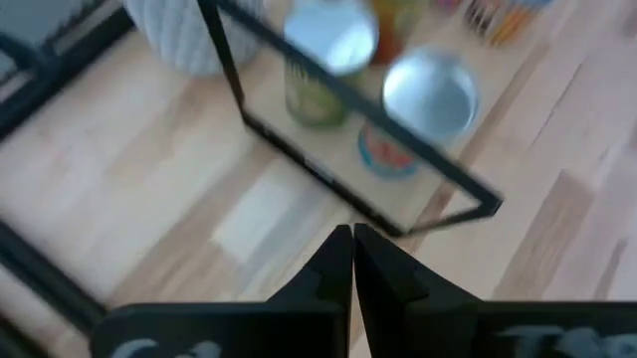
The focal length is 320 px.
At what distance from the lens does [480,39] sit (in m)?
0.35

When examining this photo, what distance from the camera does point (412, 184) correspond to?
0.31 metres

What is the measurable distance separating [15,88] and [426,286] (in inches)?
17.29

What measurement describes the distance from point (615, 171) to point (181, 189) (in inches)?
19.43

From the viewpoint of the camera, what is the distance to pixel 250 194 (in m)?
0.34

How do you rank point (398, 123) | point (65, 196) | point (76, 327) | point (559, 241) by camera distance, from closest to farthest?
1. point (398, 123)
2. point (76, 327)
3. point (65, 196)
4. point (559, 241)

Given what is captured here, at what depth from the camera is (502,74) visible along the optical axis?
0.35 metres

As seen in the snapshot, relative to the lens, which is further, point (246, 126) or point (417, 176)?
point (246, 126)

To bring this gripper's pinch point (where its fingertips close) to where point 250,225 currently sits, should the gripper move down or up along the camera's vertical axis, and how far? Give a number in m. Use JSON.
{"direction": "down", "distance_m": 0.024}

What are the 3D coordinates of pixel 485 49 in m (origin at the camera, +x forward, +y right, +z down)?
(0.352, 0.180, -0.147)

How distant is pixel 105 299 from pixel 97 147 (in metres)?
0.15

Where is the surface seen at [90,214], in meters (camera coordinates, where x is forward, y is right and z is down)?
(0.317, -0.230, 0.032)

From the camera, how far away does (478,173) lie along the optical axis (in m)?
0.36

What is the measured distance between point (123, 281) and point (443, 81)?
1.081ft

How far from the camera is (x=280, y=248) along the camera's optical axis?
324 millimetres

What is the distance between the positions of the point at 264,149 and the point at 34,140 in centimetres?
23.6

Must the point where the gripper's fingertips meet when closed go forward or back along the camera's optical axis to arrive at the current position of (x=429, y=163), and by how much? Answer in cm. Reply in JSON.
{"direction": "forward", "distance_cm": 5.4}

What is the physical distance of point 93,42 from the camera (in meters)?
0.35

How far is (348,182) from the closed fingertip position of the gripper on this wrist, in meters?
0.19

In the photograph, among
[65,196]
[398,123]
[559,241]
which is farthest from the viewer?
[559,241]

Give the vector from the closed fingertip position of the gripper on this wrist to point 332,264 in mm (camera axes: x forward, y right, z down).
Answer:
(-35, -7, 0)

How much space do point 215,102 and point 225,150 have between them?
57 mm

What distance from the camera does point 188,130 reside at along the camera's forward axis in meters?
0.35

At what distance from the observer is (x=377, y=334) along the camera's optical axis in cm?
7.8

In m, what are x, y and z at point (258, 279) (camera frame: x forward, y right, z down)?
(0.315, -0.062, 0.096)

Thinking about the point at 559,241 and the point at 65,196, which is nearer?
the point at 65,196

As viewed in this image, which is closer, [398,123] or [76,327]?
[398,123]
